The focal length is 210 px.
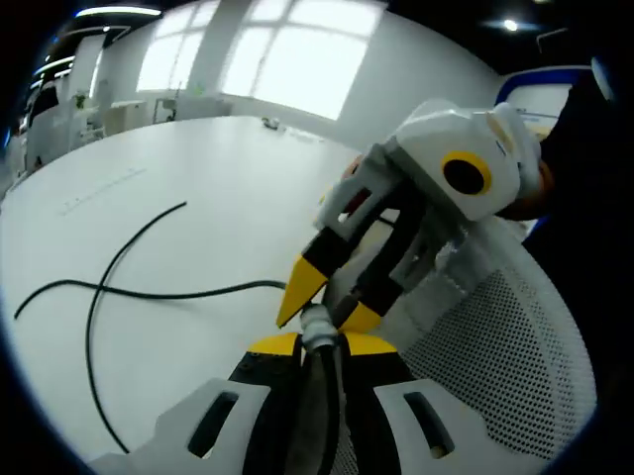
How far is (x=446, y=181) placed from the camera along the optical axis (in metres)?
0.090

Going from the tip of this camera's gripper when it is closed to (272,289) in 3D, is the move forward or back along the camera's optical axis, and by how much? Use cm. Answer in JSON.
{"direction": "forward", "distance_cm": 17.2}

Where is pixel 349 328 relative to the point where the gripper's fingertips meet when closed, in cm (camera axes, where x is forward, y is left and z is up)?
(0.1, -1.3, 0.6)

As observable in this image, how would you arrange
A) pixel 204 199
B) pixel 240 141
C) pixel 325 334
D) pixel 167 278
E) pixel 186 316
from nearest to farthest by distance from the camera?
pixel 325 334
pixel 186 316
pixel 167 278
pixel 204 199
pixel 240 141

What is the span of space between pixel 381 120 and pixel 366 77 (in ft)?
1.712

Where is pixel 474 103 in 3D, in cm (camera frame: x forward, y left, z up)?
(143.7, -166.1, 148.4)

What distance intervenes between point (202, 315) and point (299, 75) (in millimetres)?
2564

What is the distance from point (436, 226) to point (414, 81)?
2.380 meters

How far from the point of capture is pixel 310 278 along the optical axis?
117 mm

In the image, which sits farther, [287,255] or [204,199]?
[204,199]

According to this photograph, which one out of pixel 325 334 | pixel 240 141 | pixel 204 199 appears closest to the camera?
pixel 325 334

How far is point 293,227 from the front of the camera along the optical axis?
43.0cm

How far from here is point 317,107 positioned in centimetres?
201.8

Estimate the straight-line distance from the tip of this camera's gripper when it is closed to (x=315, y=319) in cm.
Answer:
1.4

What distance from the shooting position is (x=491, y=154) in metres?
0.060

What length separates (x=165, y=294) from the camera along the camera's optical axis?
209mm

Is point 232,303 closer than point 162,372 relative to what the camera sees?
No

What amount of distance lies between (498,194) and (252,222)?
39.4cm

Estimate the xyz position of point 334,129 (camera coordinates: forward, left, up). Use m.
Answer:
(2.097, -0.153, 1.236)

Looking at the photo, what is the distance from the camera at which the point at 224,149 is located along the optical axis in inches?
27.42

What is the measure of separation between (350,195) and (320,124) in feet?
7.758

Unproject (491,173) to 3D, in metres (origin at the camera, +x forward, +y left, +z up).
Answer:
(0.066, -0.076, 0.030)

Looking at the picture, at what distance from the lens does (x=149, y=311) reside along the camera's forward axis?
182mm

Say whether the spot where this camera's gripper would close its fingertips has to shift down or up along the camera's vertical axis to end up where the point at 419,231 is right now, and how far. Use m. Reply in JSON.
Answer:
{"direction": "up", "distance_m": 0.064}

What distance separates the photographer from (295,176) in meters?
0.679

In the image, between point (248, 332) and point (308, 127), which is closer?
point (248, 332)

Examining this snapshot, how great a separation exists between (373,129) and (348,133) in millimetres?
289
